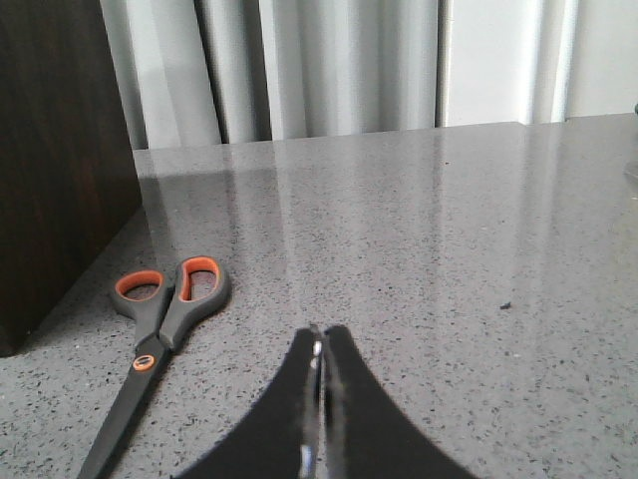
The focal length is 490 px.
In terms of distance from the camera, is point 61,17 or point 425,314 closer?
point 425,314

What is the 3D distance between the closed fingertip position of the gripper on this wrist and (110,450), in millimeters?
140

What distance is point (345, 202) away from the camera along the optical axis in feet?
1.590

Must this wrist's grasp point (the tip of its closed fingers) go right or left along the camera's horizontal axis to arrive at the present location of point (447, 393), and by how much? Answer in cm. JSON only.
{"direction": "right", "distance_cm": 5.8}

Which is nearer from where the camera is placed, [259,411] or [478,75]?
[259,411]

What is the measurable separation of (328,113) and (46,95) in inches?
18.52

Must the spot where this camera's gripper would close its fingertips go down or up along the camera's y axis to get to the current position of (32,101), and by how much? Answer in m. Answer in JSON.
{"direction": "up", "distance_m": 0.112}

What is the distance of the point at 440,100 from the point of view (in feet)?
2.420

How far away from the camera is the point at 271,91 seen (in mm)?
701

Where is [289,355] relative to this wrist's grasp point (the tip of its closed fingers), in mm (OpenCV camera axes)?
(-7, -7, -21)

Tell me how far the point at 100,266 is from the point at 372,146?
411mm

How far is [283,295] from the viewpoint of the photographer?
0.326 metres

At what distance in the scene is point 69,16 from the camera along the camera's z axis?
35.9 cm

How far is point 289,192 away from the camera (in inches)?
20.66

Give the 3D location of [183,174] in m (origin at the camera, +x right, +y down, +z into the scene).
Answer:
(-0.171, -0.068, 0.603)

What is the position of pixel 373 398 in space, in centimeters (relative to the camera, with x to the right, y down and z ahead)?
(0.8, 2.8, 8.2)

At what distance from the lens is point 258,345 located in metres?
0.276

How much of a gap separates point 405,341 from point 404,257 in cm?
10.3

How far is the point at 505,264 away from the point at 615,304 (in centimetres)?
7.2

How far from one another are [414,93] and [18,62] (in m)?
0.542

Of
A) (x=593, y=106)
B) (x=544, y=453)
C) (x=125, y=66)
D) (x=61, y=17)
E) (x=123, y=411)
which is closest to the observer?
(x=544, y=453)

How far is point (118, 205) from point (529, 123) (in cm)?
59.1

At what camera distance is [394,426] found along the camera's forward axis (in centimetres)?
7.4

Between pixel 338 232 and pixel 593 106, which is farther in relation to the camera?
pixel 593 106

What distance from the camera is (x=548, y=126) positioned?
2.337 ft

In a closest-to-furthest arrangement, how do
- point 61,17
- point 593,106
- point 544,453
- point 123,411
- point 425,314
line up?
point 544,453 → point 123,411 → point 425,314 → point 61,17 → point 593,106

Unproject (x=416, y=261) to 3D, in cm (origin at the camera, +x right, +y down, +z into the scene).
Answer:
(6.9, 2.4, 35.9)
